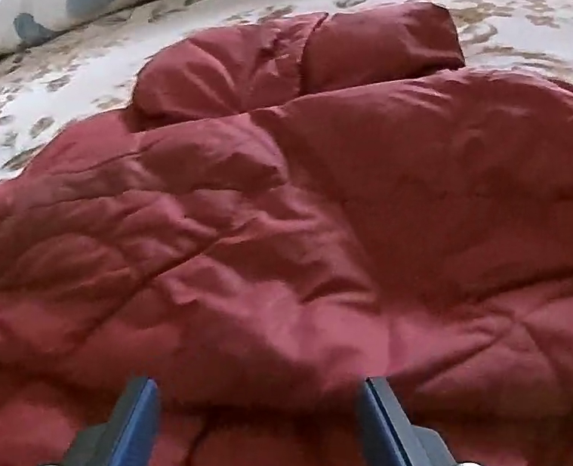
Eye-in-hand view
The spot at (388, 78) and the spot at (253, 57): which is further from the camera?
Options: the spot at (253, 57) | the spot at (388, 78)
=> the spot at (253, 57)
Distance from the spot at (253, 57) to the spot at (455, 380)?
Options: 27.8 centimeters | 17.6 centimeters
=> 27.8 centimeters
For this image, determine the depth of the spot at (265, 293).
Options: 10.2 centimeters | 18.0 centimeters
=> 18.0 centimeters
From this vantage point, how far off is the spot at (102, 5)?
Options: 186.5 centimeters | 116.2 centimeters | 72.4 centimeters
=> 72.4 centimeters
depth from camera for the spot at (455, 380)
Options: 7.2 centimeters | 14.3 centimeters
=> 14.3 centimeters
Work out how far the spot at (508, 10) is from the camera's viewpoint.
Options: 18.5 centimeters | 8.5 centimeters | 3.9 centimeters | 40.0 centimeters
=> 40.0 centimeters
Find the distance between the spot at (340, 139) and the camera.
Options: 22.1 centimeters | 46.8 centimeters | 10.4 centimeters
=> 22.1 centimeters
